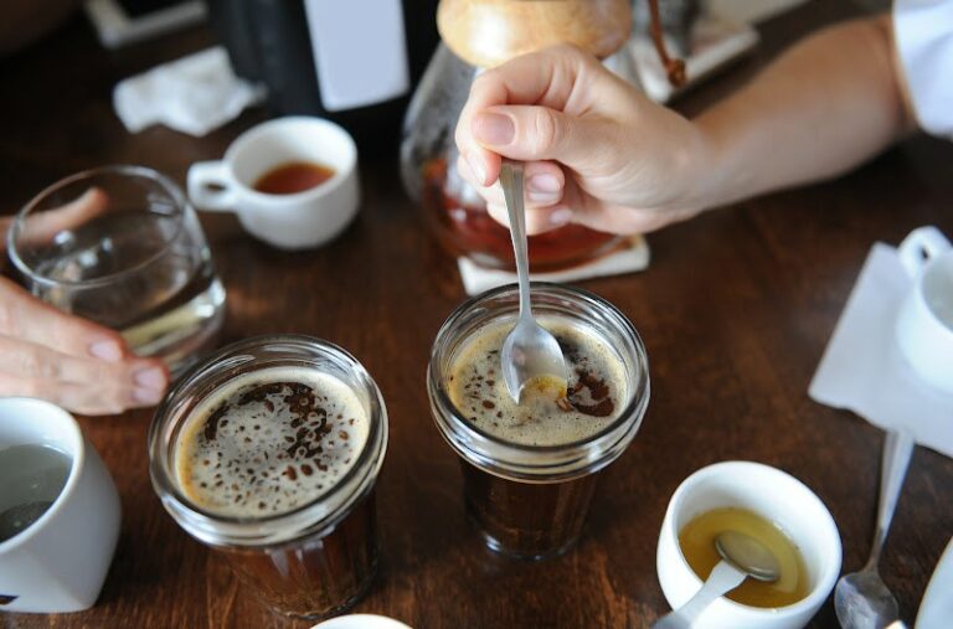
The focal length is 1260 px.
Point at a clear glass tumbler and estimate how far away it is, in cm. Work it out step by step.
Position in the image: (305, 534)
Opposite edges: (231, 345), (328, 615)
Size in pixels = √((328 − 231)² + (615 − 345)²) = 287 px
Real size ≈ 9.4 cm
Distance = focal length × real size / size in pixels = 1260 × 9.4 / 287 = 41.3 cm
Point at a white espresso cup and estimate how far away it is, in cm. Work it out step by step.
Position in the image: (290, 207)
Opposite edges: (189, 185), (357, 181)
Size in pixels = √((357 − 189)² + (185 − 181)²) = 168 px
Real size ≈ 7.3 cm
Distance = focal length × real size / size in pixels = 1260 × 7.3 / 168 = 54.8 cm
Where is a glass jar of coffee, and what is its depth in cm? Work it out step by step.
Position in the image: (278, 469)
Opposite edges: (236, 345), (328, 615)
Size in pixels = √((328 − 236)² + (615 − 345)²) = 285 px
Real size ≈ 9.4 cm
Distance = focal length × real size / size in pixels = 1260 × 9.4 / 285 = 41.6 cm
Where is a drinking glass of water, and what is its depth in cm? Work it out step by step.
Position in the image: (124, 261)
Opposite edges: (37, 196), (219, 328)
Size in pixels = √((219 − 37)² + (328 − 196)²) = 225 px
Real size ≈ 9.1 cm
Distance = focal length × real size / size in pixels = 1260 × 9.1 / 225 = 51.0 cm
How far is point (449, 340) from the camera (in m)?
0.432
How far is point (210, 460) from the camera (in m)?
0.417
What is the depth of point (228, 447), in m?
0.420
